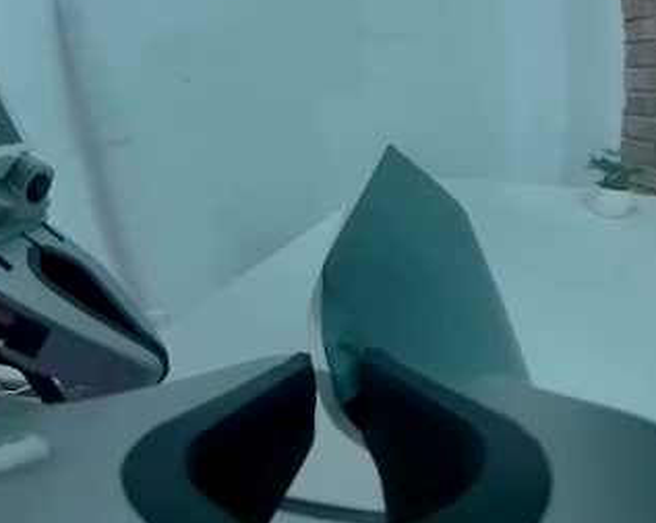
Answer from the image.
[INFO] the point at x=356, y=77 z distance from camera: 62.0 centimetres
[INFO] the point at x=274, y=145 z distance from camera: 68.0 centimetres
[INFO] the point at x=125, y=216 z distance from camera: 72.8 centimetres
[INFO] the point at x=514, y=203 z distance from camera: 43.4 centimetres
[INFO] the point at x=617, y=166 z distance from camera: 31.8 centimetres
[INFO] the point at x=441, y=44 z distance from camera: 59.3 centimetres
